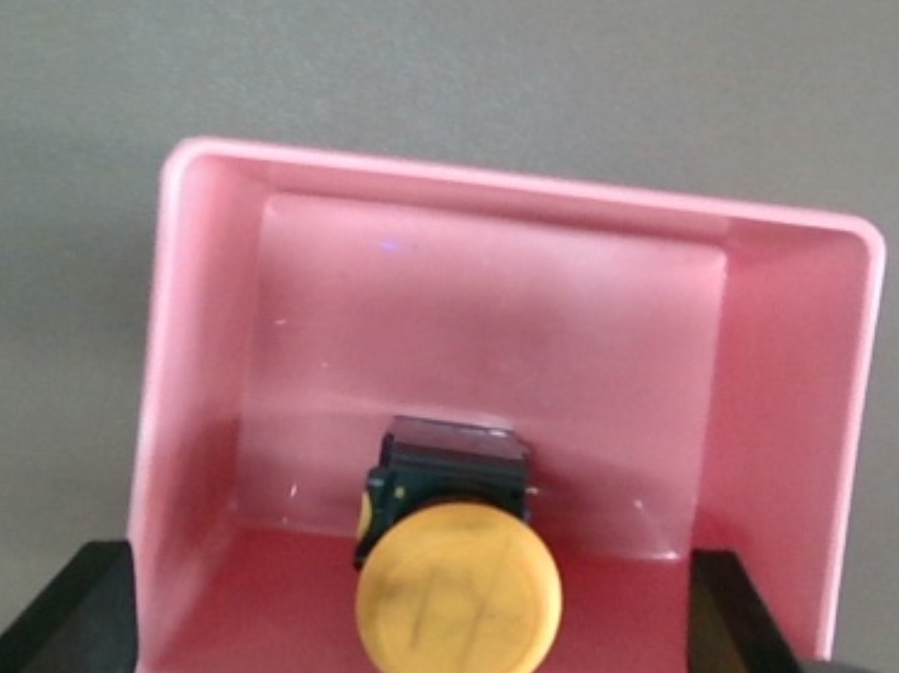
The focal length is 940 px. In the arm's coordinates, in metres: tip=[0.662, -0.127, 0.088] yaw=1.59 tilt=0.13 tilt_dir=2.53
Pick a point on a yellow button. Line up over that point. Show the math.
Yellow button: pixel (458, 589)
Spot straight below the gripper: (419, 551)
Error right in the picture ≈ 0.007 m
Error up in the picture ≈ -0.007 m
Picture right, in the arm's axes = (cos(yaw), sin(yaw)) = (cos(1.59), sin(1.59)) = (-0.019, 1.000)
Picture up, in the arm's axes = (-sin(yaw), cos(yaw)) = (-1.000, -0.019)
Move = error right * picture right + error up * picture up = 0.007 * (-0.019, 1.000) + (-0.007) * (-1.000, -0.019) = (0.007, 0.007) m
New position = tip + move = (0.662, -0.127) + (0.007, 0.007) = (0.669, -0.120) m
Length of the move = sqrt(0.007^2 + 0.007^2) = 0.010 m
Lined up before moving (within 0.02 m)? 0.010 < 0.02, so yes
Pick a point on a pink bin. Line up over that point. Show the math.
Pink bin: pixel (666, 341)
Spot straight below the gripper: (419, 551)
Error right in the picture ≈ 0.070 m
Error up in the picture ≈ 0.028 m
Picture right, in the arm's axes = (cos(yaw), sin(yaw)) = (cos(1.59), sin(1.59)) = (-0.019, 1.000)
Picture up, in the arm's axes = (-sin(yaw), cos(yaw)) = (-1.000, -0.019)
Move = error right * picture right + error up * picture up = 0.070 * (-0.019, 1.000) + 0.028 * (-1.000, -0.019) = (-0.029, 0.069) m
New position = tip + move = (0.662, -0.127) + (-0.029, 0.069) = (0.633, -0.058) m
Length of the move = sqrt((-0.029)^2 + 0.069^2) = 0.075 m
Lined up before moving (within 0.02 m)? 0.075 >= 0.02, so no
